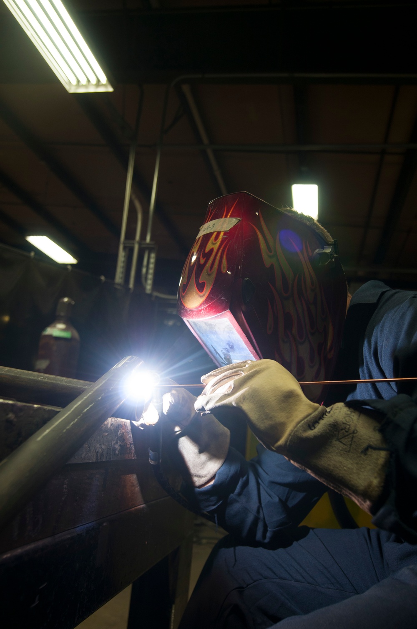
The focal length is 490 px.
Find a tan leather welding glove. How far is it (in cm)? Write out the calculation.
Location: (302, 426)
Edges: (212, 371), (383, 477)
Span in pixels = √((383 − 212)² + (477 − 371)²) = 201 px
Real span ≈ 31.4 cm
Depth = focal length × real span ÷ span in pixels = 490 × 31.4 ÷ 201 = 76.5 cm
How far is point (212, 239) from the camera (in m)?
1.091
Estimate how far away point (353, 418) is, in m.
0.754
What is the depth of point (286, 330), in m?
1.098
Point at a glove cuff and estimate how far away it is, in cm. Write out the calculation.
Location: (342, 452)
Edges: (301, 422), (383, 483)
Span in pixels = √((383 − 301)² + (483 − 422)²) = 102 px
Real span ≈ 15.7 cm
Depth = focal length × real span ÷ span in pixels = 490 × 15.7 ÷ 102 = 75.4 cm
